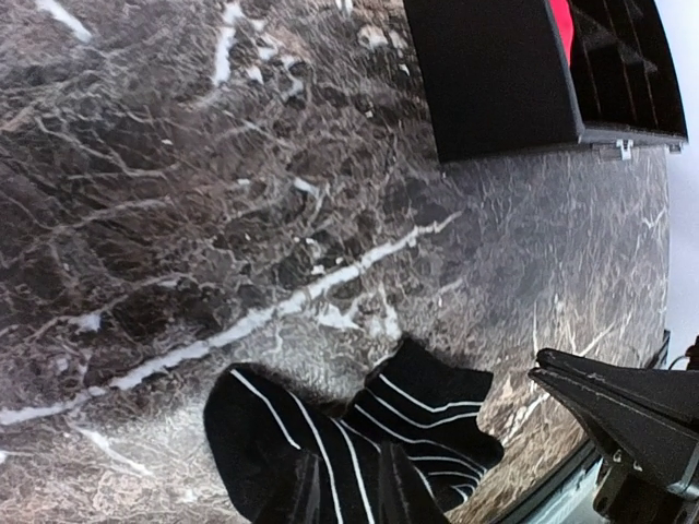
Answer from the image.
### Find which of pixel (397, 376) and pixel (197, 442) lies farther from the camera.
Pixel (397, 376)

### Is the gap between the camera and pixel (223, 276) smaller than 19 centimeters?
Yes

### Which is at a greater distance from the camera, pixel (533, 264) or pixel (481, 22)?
Pixel (533, 264)

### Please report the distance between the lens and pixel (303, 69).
About 13.9 centimeters

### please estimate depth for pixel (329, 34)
About 14.4 centimeters

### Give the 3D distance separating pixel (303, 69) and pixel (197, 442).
About 15.6 centimeters

